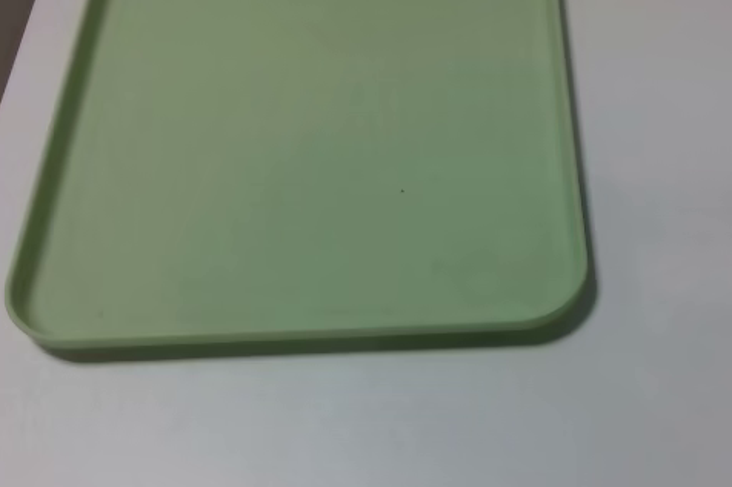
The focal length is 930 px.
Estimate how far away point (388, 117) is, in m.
0.464
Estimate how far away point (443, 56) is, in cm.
48.5
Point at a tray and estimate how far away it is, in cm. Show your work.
Pixel: (302, 151)
Opposite edges: (45, 158), (574, 146)
Apparent span = √((574 − 45)² + (158 − 146)²) = 529 px
Real span ≈ 25.5 cm
Depth = focal length × real span ÷ apparent span = 930 × 25.5 ÷ 529 = 44.8 cm
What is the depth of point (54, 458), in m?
0.376
